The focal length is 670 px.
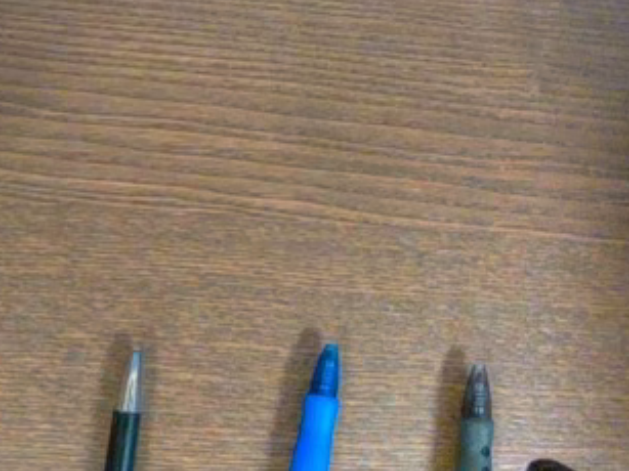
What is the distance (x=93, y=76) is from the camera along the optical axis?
225 millimetres

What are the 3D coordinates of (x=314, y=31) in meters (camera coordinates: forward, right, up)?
(0.244, -0.001, 0.073)

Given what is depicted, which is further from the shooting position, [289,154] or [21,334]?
[289,154]

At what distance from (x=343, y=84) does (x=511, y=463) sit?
5.57 inches

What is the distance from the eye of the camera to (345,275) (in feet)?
0.760

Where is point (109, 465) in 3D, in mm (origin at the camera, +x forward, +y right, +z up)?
(201, -65, -73)

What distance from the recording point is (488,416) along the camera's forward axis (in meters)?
0.226

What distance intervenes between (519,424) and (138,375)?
0.129 meters

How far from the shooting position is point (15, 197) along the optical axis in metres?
0.213

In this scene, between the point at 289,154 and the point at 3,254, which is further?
the point at 289,154

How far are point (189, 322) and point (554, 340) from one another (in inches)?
4.93

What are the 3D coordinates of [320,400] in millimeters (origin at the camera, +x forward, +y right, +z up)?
(213, 1, -52)

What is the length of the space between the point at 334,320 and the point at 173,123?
87 mm

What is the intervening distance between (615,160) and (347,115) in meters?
0.098

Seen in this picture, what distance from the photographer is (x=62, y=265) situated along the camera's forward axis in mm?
212

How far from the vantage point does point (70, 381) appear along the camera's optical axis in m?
0.207

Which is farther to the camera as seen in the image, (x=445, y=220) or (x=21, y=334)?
(x=445, y=220)

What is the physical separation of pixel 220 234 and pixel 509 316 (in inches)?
4.05

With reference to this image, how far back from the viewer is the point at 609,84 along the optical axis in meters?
0.264

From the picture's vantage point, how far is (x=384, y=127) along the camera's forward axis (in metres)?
0.243

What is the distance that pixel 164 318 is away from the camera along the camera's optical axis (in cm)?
21.7
